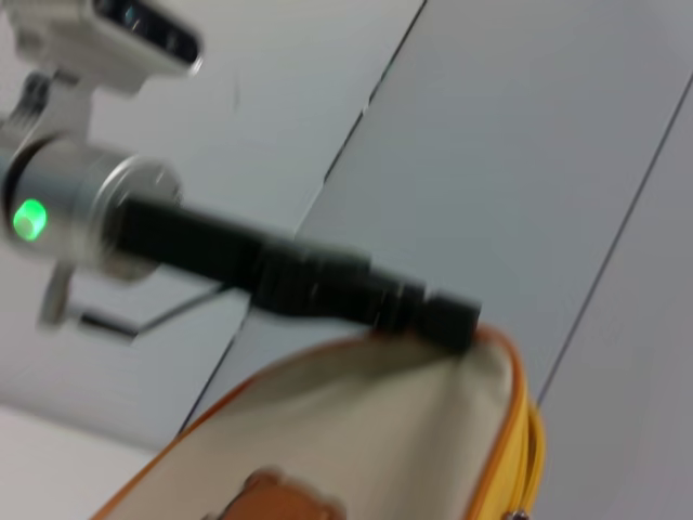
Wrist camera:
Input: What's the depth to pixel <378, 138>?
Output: Around 0.834 m.
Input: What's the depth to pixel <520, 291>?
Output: Around 0.642 m.
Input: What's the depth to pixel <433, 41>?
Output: Around 0.843 m.
